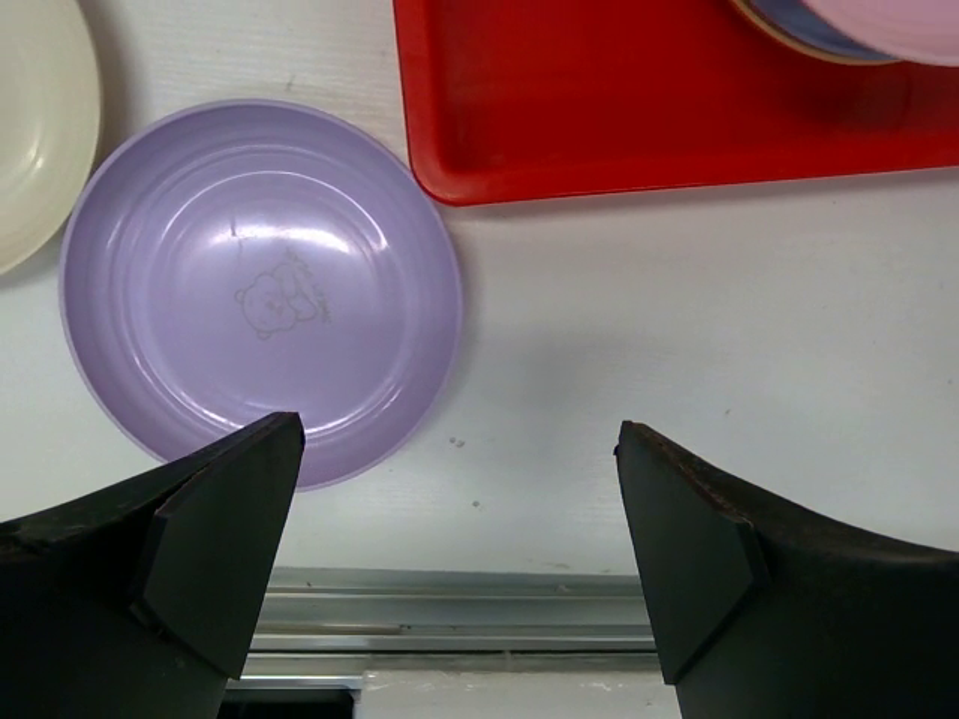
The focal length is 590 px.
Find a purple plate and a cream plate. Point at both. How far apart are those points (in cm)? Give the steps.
Purple plate: at (258, 262), depth ≈ 31.3 cm
Cream plate: at (48, 60), depth ≈ 28.8 cm
Difference in the image plane ≈ 13.5 cm
Depth difference = 31.3 − 28.8 = 2.5 cm
Straight-line distance = √(difference in the image plane² + depth difference²) = √(13.5² + 2.5²) = 13.7 cm
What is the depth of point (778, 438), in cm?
36.1
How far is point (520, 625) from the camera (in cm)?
37.5
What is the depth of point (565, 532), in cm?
36.1
